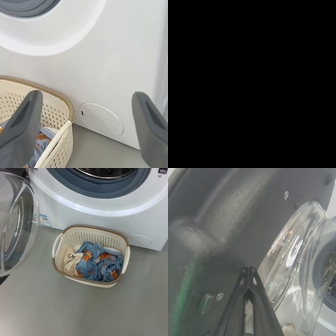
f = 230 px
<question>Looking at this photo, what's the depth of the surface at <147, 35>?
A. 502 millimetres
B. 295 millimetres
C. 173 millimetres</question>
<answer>B</answer>
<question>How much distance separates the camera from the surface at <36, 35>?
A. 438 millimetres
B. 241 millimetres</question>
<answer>A</answer>
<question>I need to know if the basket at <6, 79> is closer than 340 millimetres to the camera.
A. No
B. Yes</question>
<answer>A</answer>
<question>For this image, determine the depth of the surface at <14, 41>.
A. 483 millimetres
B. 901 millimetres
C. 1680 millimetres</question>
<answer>A</answer>
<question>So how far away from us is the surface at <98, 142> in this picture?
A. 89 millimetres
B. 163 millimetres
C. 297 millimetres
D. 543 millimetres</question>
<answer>D</answer>
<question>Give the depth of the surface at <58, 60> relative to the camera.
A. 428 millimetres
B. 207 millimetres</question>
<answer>A</answer>
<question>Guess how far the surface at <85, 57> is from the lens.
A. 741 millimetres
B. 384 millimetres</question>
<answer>B</answer>
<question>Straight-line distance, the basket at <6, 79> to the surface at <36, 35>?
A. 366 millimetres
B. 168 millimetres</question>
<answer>B</answer>
